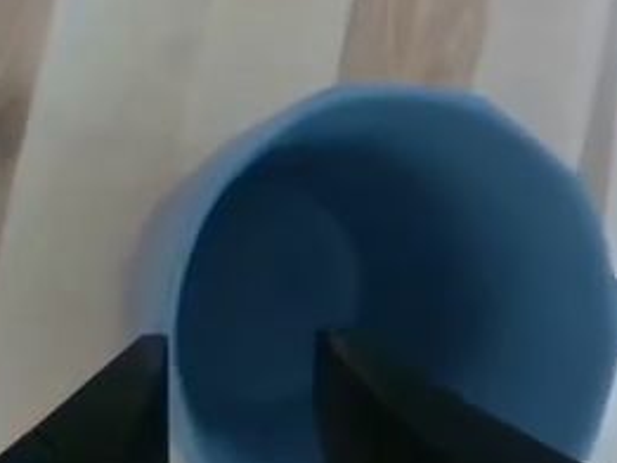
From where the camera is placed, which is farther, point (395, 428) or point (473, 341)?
point (473, 341)

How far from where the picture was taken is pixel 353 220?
23.3cm

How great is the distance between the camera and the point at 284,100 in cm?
25.2

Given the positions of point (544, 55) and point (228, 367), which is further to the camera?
point (544, 55)

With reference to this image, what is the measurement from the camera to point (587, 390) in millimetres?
171

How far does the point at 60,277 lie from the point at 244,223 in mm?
59

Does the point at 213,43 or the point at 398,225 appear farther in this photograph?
the point at 213,43

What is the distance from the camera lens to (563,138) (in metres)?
0.29

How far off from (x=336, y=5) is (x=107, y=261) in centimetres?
11.2

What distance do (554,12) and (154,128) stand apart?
0.15 metres

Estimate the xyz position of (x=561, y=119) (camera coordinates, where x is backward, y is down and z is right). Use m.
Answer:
(-0.289, -0.040, 0.087)

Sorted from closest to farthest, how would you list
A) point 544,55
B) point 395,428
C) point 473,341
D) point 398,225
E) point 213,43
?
point 395,428, point 473,341, point 398,225, point 213,43, point 544,55

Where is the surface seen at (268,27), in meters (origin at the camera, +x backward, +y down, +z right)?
(-0.249, -0.066, -0.014)

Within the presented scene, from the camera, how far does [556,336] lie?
181 mm

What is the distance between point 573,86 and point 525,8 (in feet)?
0.11

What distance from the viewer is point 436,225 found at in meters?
0.21

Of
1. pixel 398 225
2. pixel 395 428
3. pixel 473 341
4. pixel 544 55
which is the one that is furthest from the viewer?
pixel 544 55

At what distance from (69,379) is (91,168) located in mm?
66

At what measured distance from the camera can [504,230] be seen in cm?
19.2

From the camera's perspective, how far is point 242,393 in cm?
23.2

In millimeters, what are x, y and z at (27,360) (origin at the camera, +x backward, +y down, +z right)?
(-224, 40, -86)

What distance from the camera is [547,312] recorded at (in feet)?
0.60
